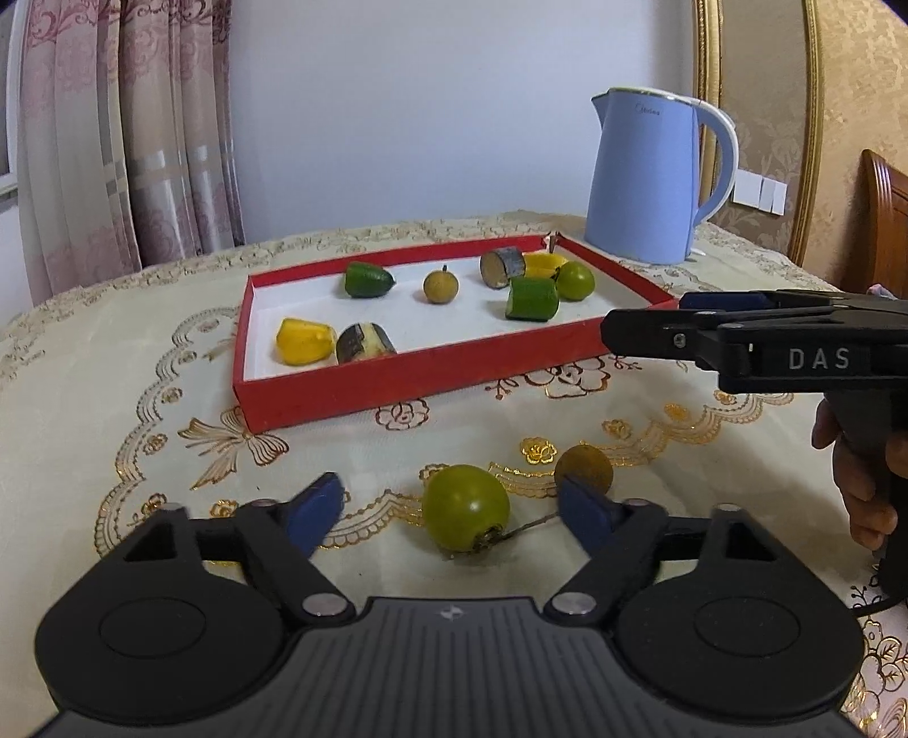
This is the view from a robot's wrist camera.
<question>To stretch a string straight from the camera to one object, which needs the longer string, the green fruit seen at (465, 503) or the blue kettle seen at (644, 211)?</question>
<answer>the blue kettle</answer>
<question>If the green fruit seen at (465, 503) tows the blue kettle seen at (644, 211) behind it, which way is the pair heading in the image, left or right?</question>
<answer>left</answer>
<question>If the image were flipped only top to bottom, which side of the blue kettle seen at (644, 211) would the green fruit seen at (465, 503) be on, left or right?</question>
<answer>left</answer>
